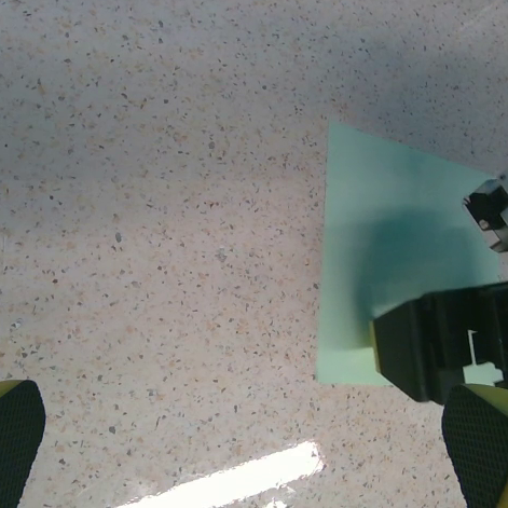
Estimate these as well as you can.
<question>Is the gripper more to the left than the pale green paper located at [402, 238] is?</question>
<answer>yes</answer>
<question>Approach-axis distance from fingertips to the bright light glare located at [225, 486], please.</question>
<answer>0.089m</answer>
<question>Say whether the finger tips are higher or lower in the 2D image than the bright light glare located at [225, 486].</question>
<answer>higher</answer>
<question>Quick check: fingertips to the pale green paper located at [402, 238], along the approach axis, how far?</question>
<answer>0.233m</answer>
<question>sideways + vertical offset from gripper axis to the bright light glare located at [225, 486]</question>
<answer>left by 0.009m; down by 0.166m</answer>
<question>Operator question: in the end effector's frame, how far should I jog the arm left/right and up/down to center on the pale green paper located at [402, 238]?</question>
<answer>right by 0.126m; down by 0.071m</answer>
